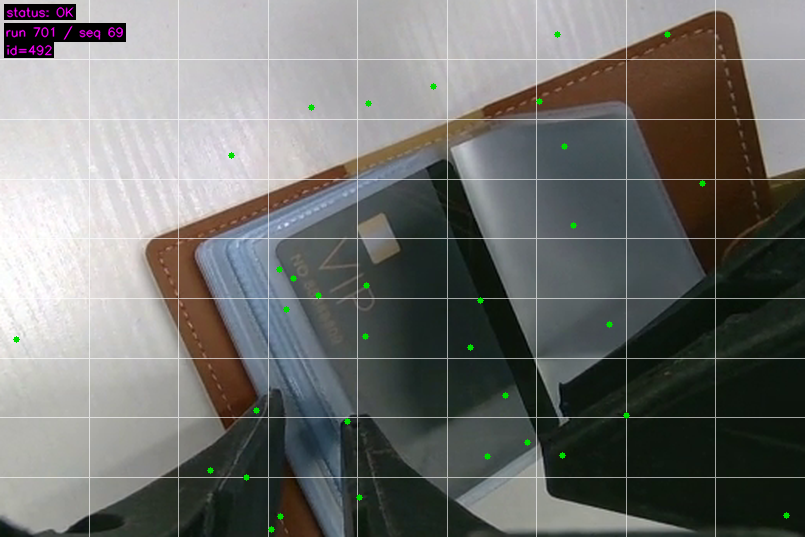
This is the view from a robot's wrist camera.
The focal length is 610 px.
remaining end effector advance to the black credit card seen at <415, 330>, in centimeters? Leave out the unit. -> 2.6
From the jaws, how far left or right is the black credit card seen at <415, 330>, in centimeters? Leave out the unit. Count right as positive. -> +2.8
